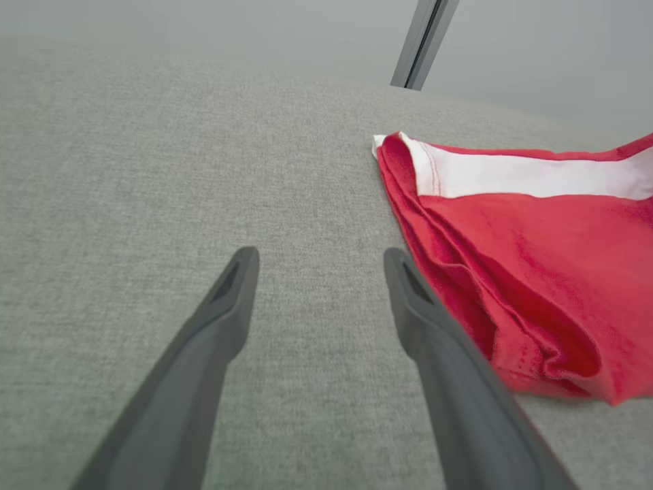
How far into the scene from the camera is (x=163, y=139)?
0.604 ft

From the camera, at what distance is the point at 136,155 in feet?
0.562

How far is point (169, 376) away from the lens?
2.72 inches

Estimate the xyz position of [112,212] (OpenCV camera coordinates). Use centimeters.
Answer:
(-9.3, -1.4, 14.4)

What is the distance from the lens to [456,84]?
0.619 m

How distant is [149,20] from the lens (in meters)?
0.507

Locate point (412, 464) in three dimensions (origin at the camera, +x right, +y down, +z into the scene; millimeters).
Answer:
(27, 70, 105)

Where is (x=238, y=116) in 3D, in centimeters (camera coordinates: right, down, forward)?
(-5.7, -8.4, 21.6)

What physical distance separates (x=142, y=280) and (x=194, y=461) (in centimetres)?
8.0

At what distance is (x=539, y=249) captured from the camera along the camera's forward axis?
6.18 inches

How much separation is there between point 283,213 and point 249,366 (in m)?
0.074

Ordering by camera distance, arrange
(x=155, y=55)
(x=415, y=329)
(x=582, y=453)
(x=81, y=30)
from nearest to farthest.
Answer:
(x=415, y=329), (x=582, y=453), (x=155, y=55), (x=81, y=30)

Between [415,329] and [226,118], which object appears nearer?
[415,329]

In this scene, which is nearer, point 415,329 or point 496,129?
point 415,329

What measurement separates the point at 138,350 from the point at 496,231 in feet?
0.536

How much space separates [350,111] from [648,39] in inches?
28.16

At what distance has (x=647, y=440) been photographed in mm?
124

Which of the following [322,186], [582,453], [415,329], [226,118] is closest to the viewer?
[415,329]

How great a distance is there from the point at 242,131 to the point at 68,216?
0.104 metres

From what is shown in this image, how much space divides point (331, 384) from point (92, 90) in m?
0.233

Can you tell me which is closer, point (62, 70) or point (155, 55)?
point (62, 70)

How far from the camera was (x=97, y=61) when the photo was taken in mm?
242

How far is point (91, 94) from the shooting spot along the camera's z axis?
0.672ft
